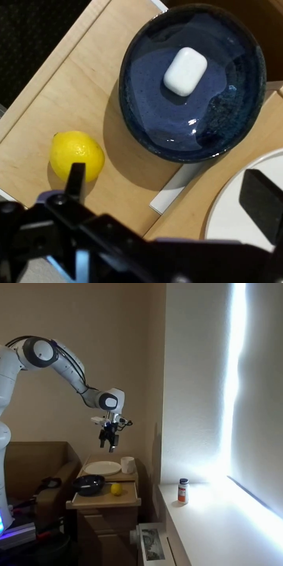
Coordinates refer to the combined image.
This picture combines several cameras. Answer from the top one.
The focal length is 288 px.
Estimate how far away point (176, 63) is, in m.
0.370
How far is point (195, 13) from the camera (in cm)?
33.8
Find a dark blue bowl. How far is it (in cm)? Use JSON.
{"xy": [164, 129], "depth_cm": 39.4}
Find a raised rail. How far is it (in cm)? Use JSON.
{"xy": [27, 96], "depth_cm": 39.1}
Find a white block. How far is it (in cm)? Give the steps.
Location: (185, 72)
Edge pixels: (173, 92), (197, 52)
Apparent size = sqrt((197 - 173)**2 + (92 - 52)**2) = 47 px
Physical size ~ 5.8 cm
Distance from the camera = focal length * physical size / apparent size = 288 * 5.8 / 47 = 35.5 cm
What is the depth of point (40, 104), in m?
0.397
